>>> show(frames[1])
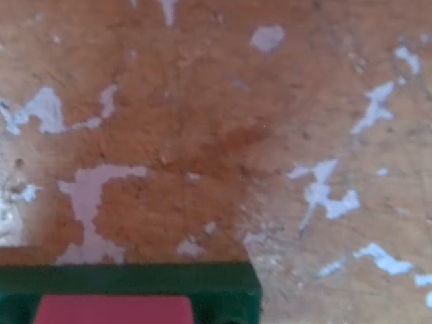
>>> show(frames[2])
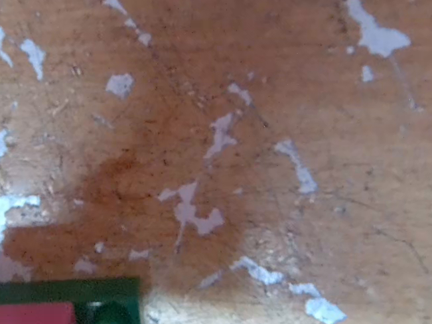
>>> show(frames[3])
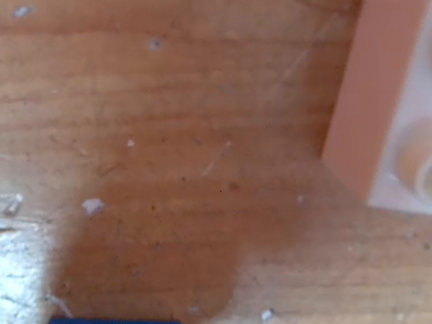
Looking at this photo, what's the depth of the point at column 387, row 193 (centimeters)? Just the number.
8.1

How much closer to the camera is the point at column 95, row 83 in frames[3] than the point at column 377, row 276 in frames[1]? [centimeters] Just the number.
3.2

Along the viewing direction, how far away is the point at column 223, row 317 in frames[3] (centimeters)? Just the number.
10.9

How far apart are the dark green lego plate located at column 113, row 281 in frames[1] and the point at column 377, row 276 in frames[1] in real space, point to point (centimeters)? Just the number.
6.3

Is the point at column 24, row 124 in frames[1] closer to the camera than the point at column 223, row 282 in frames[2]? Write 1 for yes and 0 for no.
1

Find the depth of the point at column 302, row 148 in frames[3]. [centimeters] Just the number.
9.8

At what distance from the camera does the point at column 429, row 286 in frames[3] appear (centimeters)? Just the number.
11.4

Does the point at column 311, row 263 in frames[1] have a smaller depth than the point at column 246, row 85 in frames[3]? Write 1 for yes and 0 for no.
0

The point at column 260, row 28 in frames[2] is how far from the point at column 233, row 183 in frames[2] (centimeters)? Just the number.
3.3

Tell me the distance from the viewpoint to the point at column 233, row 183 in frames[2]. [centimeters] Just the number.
10.7

